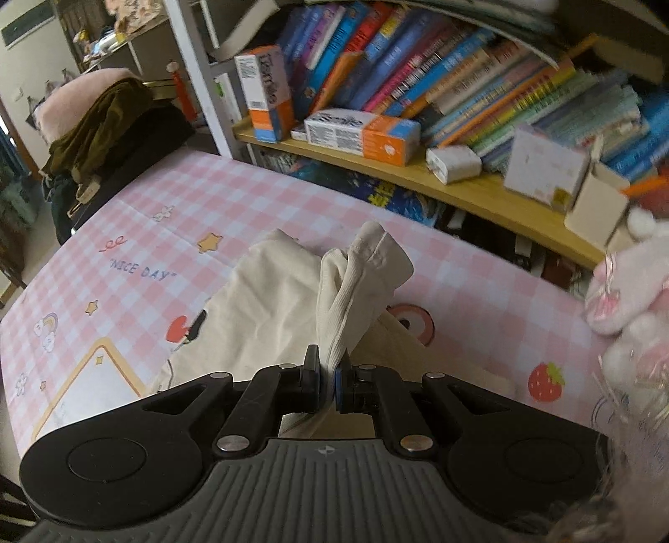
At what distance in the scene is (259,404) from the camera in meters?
0.070

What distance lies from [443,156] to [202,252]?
0.995ft

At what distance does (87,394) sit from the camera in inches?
10.30

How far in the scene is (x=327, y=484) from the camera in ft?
0.149

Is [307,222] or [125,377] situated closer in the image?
[125,377]

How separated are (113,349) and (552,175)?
513mm

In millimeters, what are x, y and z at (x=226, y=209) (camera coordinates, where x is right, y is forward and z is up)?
(-132, 408, 95)

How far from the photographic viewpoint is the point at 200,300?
317mm

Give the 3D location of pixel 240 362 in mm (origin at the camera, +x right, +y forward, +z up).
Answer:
(-68, 245, -69)

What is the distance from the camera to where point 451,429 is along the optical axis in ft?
0.200

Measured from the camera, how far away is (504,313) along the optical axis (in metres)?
0.253

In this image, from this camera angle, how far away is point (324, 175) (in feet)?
1.567

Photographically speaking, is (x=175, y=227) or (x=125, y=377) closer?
(x=125, y=377)

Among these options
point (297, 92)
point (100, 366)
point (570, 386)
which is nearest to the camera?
point (570, 386)

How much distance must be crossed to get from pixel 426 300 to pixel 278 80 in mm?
345

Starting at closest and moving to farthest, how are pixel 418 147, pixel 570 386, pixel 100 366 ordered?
1. pixel 570 386
2. pixel 100 366
3. pixel 418 147

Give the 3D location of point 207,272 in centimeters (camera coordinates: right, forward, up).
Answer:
(-13.2, 34.2, 0.7)

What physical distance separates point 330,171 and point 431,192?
20.5 cm

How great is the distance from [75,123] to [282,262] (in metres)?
0.657

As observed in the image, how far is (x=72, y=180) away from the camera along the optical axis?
1.668 feet

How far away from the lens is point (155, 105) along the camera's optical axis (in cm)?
54.7

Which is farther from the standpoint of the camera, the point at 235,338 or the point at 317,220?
the point at 317,220

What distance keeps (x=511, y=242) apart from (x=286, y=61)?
415 millimetres
